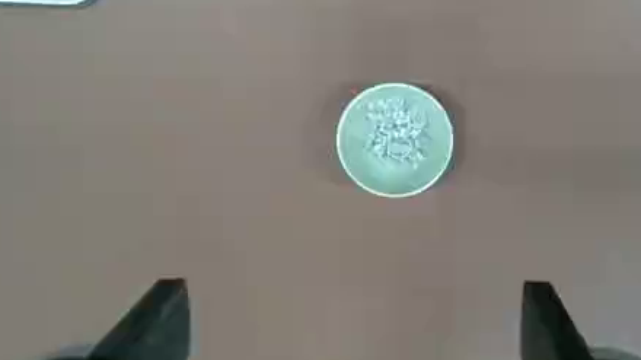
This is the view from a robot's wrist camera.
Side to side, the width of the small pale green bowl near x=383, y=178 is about 12.5 cm.
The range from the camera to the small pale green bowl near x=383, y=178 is 61.9 cm.
